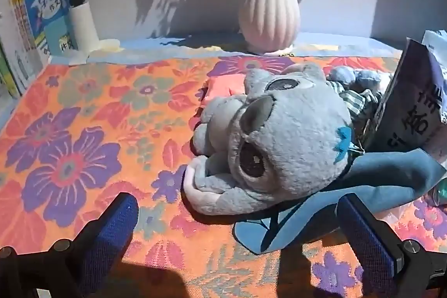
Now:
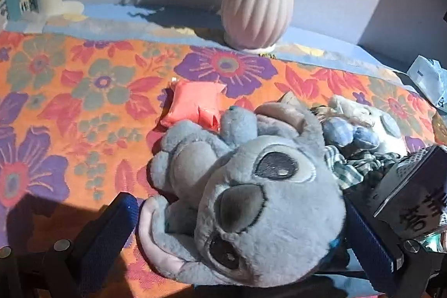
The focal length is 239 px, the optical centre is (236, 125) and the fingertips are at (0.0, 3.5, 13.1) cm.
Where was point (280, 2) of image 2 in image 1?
[286, 5]
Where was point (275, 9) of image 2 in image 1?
[283, 12]
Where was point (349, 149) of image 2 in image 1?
[354, 87]
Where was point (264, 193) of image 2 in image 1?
[273, 97]
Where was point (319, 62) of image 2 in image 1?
[334, 53]
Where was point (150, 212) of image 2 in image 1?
[193, 168]
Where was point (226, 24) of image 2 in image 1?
[246, 35]
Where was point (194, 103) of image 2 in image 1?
[225, 86]
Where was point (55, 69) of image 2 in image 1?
[103, 87]
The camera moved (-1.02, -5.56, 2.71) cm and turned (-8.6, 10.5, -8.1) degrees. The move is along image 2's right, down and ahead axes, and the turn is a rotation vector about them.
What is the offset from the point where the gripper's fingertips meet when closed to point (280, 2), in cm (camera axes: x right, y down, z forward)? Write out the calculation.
Same point in image 1: (286, 5)
Lens distortion: significant, but it mostly cancels in the depth
With the camera's turn undone = (286, 5) rotated by (8.6, -10.5, 8.1) degrees = (264, -34)
Disparity in y = -34 - 2 = -36 px
Pixels from centre = -34 - 125 = -159 px
Depth = (focal length * move down - pixels from centre * move ahead) / disparity = (239 * (-5.56) - (-159) * 2.71) / (-36) = (-1328.84 - (-430.89)) / (-36) = -897.95 / (-36) = 24.9 cm
Right of the camera ≈ 5.2 cm
Down from the camera ≈ -14.4 cm
From the fingertips = (right, down, depth) - fingertips = (5.2, -14.4, 24.9) - (0.0, 3.5, 13.1) = (5.2, -17.9, 11.8) cm
If I closed now, would that point be between the fingertips? no
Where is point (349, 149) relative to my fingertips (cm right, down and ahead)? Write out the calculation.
Same point in image 1: (354, 87)
Lens distortion: significant, but it mostly cancels in the depth
With the camera's turn undone = (354, 87) rotated by (8.6, -10.5, 8.1) degrees = (313, 67)
Disparity in y = 67 - 149 = -82 px
Pixels from centre = 67 - 125 = -58 px
Depth = (focal length * move down - pixels from centre * move ahead) / disparity = (239 * (-5.56) - (-58) * 2.71) / (-82) = (-1328.84 - (-157.18)) / (-82) = -1171.66 / (-82) = 14.3 cm
Right of the camera ≈ 7.4 cm
Down from the camera ≈ 1.5 cm
From the fingertips = (right, down, depth) - fingertips = (7.4, 1.5, 14.3) - (0.0, 3.5, 13.1) = (7.4, -2.0, 1.2) cm
If I closed now, would that point be between the fingertips? no
